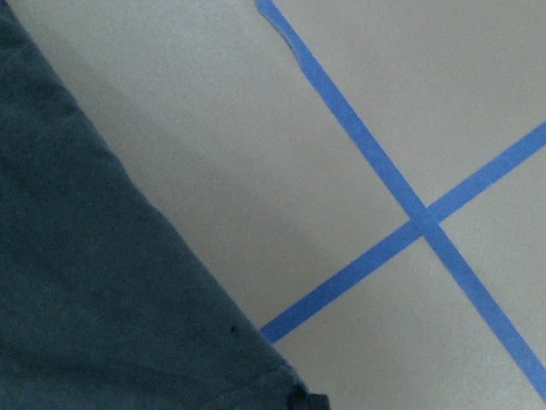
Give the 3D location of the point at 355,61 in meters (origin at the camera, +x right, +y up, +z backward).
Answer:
(0.043, 0.076, -0.211)

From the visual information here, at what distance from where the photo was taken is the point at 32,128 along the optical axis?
0.635 feet

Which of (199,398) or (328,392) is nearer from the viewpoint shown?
(199,398)

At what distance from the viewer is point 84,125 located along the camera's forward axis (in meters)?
0.20

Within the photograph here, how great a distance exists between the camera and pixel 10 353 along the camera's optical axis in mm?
179

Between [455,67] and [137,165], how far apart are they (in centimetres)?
17.6

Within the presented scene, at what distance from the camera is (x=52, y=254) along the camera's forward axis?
0.610 feet

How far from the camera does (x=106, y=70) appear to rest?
0.698 ft

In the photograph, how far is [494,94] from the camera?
208 millimetres

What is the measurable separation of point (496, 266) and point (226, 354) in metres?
0.14

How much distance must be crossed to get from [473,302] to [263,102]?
0.15 m

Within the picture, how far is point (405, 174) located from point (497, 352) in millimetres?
100

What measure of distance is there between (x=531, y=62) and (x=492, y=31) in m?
0.03

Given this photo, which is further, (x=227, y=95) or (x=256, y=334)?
(x=227, y=95)

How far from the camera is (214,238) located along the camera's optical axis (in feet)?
0.67

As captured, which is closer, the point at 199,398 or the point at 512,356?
the point at 199,398

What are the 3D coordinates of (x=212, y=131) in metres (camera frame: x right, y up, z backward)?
(-0.032, 0.038, -0.209)

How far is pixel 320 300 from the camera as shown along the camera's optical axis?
0.20 m

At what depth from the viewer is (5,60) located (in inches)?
7.82

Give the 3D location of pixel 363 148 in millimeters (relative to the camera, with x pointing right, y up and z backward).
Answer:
(47, 29, -206)

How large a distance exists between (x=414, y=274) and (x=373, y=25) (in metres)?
0.13
